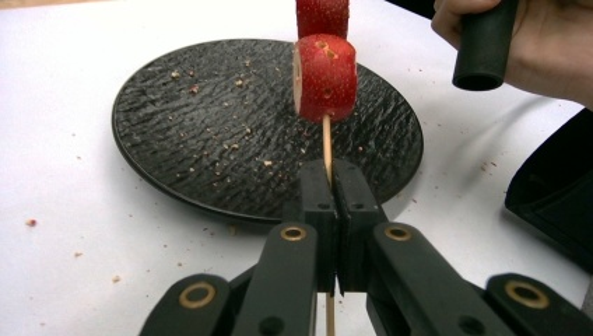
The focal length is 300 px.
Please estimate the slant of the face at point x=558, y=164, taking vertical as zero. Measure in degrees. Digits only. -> 33
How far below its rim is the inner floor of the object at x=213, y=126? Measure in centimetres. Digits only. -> 1.5
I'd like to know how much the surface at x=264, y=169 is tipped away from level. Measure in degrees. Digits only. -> 7
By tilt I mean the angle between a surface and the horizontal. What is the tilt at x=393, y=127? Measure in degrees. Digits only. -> 18
